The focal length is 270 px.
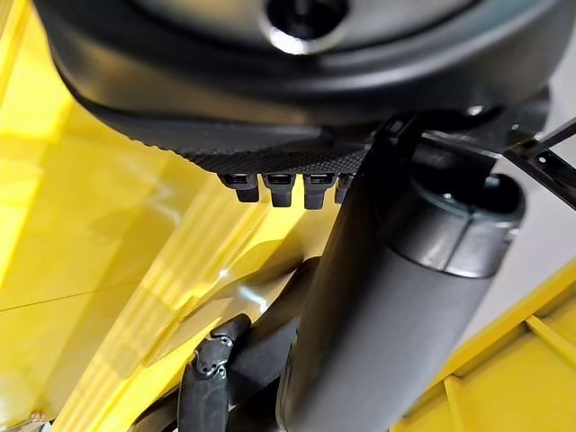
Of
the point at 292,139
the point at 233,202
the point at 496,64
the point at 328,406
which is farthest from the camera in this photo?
the point at 233,202

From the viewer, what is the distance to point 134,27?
0.04 metres

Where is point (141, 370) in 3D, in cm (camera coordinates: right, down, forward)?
(-14.7, 13.3, 25.1)

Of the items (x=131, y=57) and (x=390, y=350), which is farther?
(x=390, y=350)

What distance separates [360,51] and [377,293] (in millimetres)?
47

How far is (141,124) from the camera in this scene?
6.0 cm

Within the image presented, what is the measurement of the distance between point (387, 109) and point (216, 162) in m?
0.06

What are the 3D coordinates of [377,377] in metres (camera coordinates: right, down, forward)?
(0.021, 0.041, 0.074)

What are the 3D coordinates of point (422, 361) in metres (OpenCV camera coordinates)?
(0.031, 0.034, 0.069)

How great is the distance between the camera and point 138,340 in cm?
24.4

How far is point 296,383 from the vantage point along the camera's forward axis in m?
0.10

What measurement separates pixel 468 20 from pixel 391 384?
8.1 cm

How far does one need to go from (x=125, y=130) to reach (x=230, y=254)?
6.24 inches

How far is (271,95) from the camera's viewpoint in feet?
0.16

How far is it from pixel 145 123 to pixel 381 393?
9.2cm

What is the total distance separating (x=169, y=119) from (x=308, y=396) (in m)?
0.09

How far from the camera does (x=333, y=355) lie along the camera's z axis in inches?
3.00

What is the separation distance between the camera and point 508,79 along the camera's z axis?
4.3cm

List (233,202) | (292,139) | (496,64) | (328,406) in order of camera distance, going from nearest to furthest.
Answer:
(496,64), (292,139), (328,406), (233,202)

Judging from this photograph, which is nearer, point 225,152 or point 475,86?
point 475,86

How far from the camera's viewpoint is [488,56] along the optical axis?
0.04m

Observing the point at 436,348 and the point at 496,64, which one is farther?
the point at 436,348

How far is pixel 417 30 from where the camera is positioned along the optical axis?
0.04m
